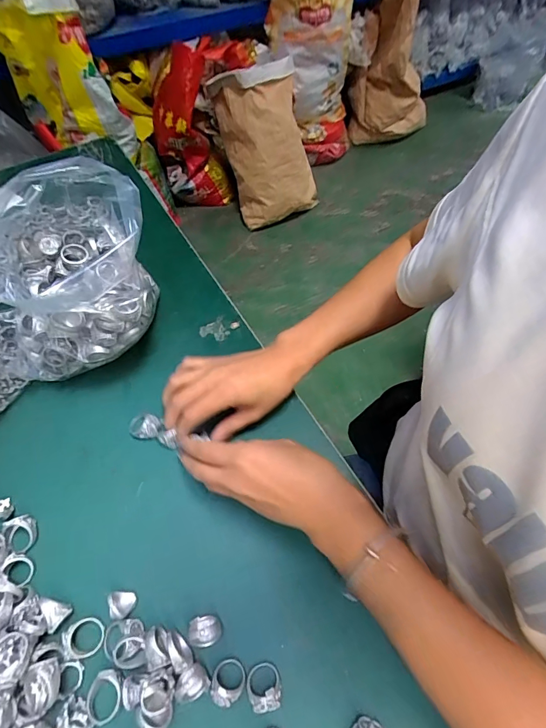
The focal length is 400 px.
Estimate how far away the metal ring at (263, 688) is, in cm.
28.8
